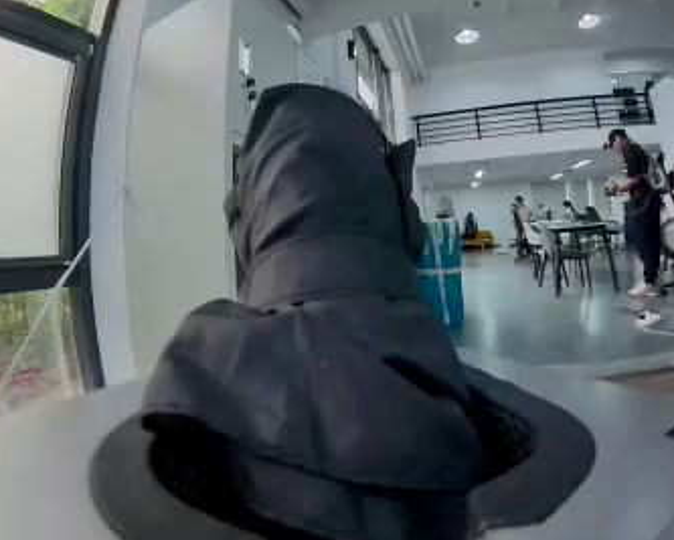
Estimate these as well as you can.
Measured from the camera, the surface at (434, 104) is 5426 mm away.
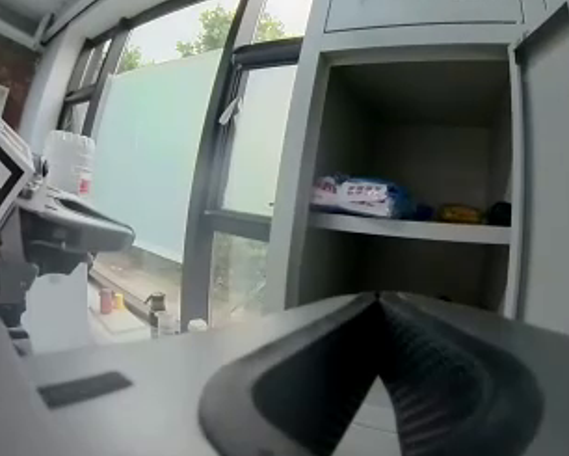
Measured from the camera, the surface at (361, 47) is 286 mm away.
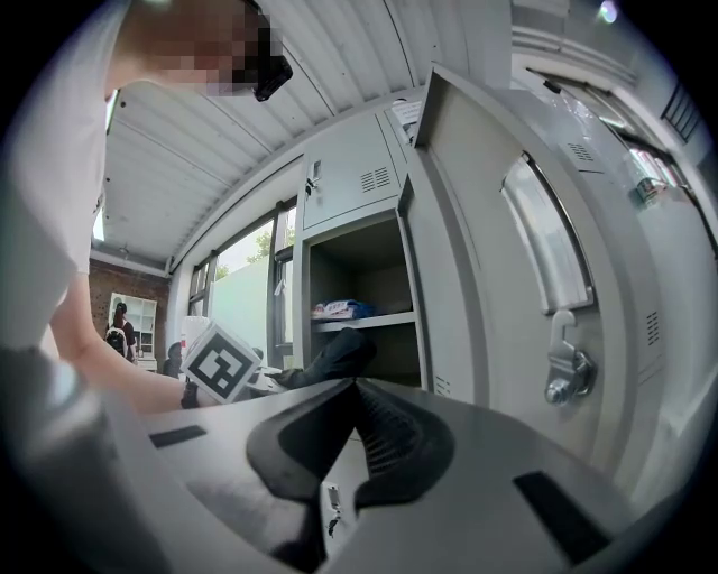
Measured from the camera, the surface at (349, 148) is 418 mm away.
